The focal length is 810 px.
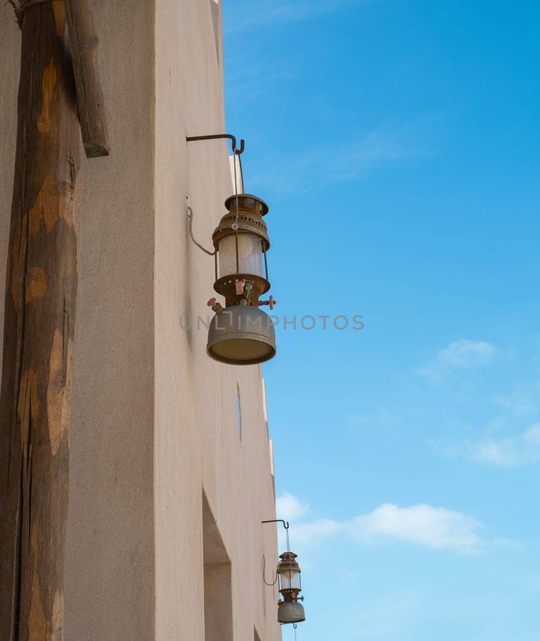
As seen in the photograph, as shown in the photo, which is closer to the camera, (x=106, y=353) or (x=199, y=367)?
(x=106, y=353)

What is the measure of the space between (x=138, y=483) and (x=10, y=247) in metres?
0.90

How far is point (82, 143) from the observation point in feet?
10.4

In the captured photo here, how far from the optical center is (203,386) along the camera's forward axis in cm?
436

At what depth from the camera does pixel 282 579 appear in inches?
376

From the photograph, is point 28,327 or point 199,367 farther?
point 199,367

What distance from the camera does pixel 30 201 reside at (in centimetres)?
241

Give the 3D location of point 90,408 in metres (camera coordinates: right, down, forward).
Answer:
(-0.63, 0.31, 2.84)

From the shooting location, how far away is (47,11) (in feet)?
8.61

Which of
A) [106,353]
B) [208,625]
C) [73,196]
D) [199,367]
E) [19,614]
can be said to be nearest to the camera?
[19,614]

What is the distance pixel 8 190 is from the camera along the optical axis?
347cm

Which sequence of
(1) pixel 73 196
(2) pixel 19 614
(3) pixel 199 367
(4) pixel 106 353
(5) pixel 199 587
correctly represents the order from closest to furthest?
(2) pixel 19 614
(1) pixel 73 196
(4) pixel 106 353
(5) pixel 199 587
(3) pixel 199 367

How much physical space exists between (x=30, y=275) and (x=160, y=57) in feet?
5.15

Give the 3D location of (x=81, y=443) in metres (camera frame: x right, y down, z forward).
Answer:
(-0.65, 0.42, 2.79)

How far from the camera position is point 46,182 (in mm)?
2422

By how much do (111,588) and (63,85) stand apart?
1.62 m

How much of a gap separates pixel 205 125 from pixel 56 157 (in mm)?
3081

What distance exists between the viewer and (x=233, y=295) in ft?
12.4

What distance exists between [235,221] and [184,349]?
0.64 meters

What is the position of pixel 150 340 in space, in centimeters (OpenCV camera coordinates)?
(-43, 7, 293)

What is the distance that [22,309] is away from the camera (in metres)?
2.29

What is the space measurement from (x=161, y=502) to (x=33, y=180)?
1.17 meters
